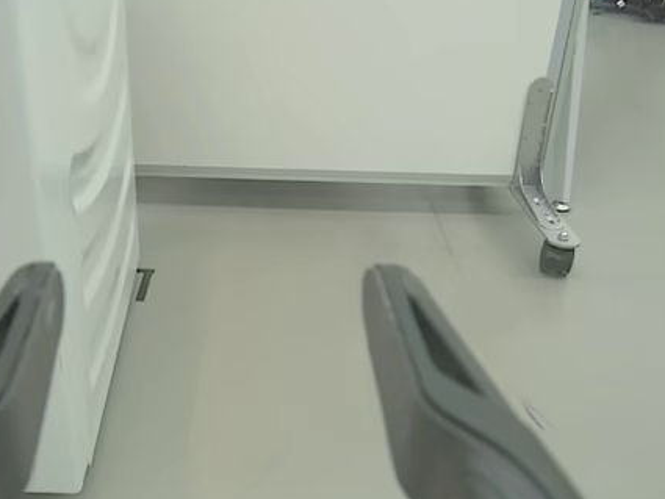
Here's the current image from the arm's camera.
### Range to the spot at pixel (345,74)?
1.174 metres

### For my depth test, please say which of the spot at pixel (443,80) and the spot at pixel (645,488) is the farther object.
The spot at pixel (443,80)

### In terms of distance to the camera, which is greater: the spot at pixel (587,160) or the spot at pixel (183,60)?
The spot at pixel (587,160)

